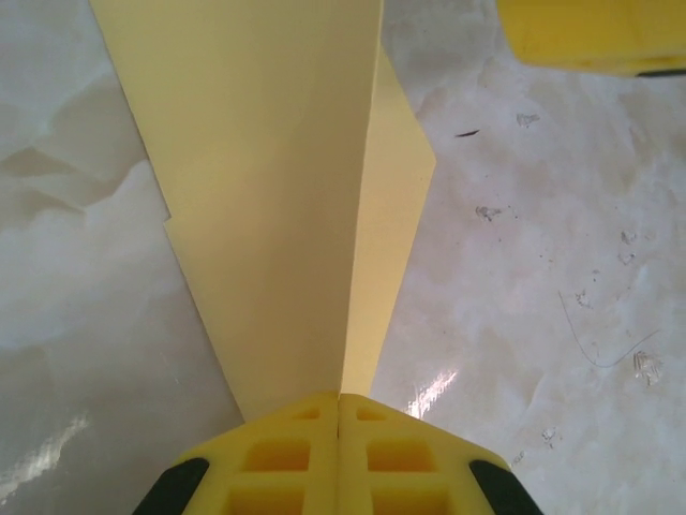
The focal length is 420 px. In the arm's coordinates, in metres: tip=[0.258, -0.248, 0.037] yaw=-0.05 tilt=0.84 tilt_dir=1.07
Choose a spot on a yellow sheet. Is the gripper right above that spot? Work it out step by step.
Yellow sheet: at (249, 93)
Where the gripper would land: (300, 408)
Offset right in the image ≈ -0.021 m
Offset up in the image ≈ 0.092 m
Image right, in the arm's axes = (cos(yaw), sin(yaw)) = (cos(-0.05), sin(-0.05)) = (0.999, -0.050)
Image up, in the arm's axes = (-sin(yaw), cos(yaw)) = (0.050, 0.999)
Move = offset right × image right + offset up × image up = -0.021 × (0.999, -0.050) + 0.092 × (0.050, 0.999) = (-0.016, 0.093) m
New position = tip + move = (0.258, -0.248) + (-0.016, 0.093) = (0.242, -0.155) m
Distance to move = √((-0.016)² + 0.093²) = 0.094 m
Lined up (within 0.02 m)? 0.094 ≥ 0.02, so no
